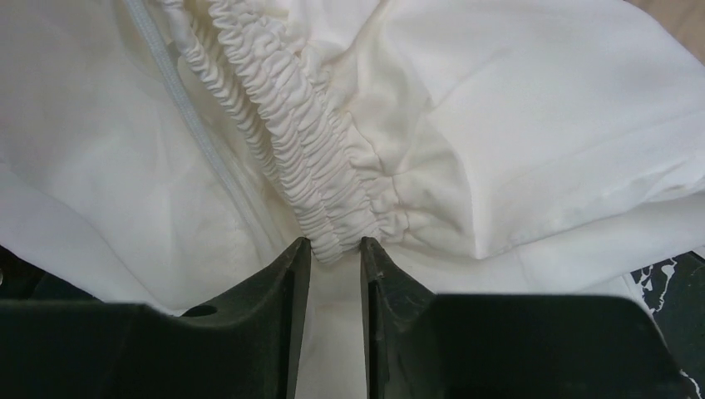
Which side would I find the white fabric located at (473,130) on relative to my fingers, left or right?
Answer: Going by the photo, right.
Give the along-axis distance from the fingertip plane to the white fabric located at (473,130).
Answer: 0.036 m.
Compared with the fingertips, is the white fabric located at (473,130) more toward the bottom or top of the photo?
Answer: The white fabric located at (473,130) is closer to the top edge than the fingertips.
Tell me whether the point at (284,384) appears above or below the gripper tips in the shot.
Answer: The point at (284,384) appears below the gripper tips in the shot.
